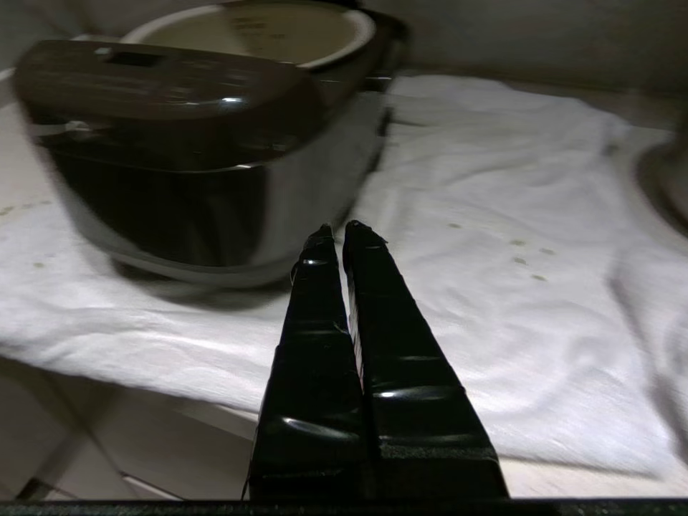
What's the distance to the surface at (287, 155) from the camera position? (in inches) Return JSON. Answer: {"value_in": 11.9}
From where this photo was taken, how far away is the surface at (486, 223)? (in inches) Return JSON. Answer: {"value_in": 19.0}
What's the camera's distance to the surface at (503, 175)? (in inches) Return JSON. Answer: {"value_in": 21.4}
Quick one: depth of the surface at (324, 108)? (in inches) Return JSON. Answer: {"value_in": 12.8}
Give me the range from the camera to the surface at (673, 366). (in inches) Return JSON. Answer: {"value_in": 13.8}
camera-to-surface at (443, 206) minus camera-to-surface at (67, 100)? (in inches) Return JSON. Answer: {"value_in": 8.6}
